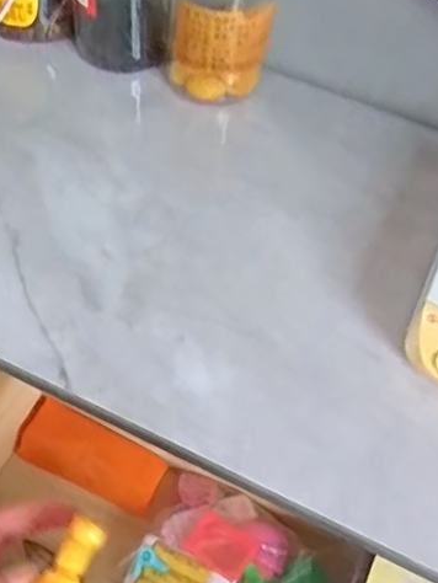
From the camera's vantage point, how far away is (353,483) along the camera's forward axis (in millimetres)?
430

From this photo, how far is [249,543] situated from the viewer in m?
0.53

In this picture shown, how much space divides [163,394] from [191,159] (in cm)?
21.9

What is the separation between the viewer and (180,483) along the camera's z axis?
0.58 m

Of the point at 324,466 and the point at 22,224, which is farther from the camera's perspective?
the point at 22,224

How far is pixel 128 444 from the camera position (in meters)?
0.59

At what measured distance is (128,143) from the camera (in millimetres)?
583

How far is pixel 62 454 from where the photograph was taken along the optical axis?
57.7 centimetres

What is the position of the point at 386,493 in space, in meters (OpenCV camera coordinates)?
(0.100, 0.121, 0.427)

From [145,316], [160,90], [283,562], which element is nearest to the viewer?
[145,316]

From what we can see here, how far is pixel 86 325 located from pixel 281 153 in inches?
9.10

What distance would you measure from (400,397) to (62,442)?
0.913 feet

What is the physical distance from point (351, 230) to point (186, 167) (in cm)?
13.9

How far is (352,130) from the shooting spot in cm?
61.2

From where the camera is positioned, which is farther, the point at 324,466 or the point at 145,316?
the point at 145,316

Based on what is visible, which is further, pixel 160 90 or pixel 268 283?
pixel 160 90

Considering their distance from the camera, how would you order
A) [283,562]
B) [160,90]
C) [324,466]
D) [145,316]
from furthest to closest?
[160,90], [283,562], [145,316], [324,466]

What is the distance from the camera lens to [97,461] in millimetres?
580

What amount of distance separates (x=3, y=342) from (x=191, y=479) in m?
0.21

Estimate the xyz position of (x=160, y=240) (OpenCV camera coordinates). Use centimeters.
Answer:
(-4.3, -3.7, 52.1)

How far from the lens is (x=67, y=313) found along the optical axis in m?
0.47

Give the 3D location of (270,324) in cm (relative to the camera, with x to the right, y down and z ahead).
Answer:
(3.5, 2.2, 49.1)

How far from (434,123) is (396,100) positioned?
0.04m
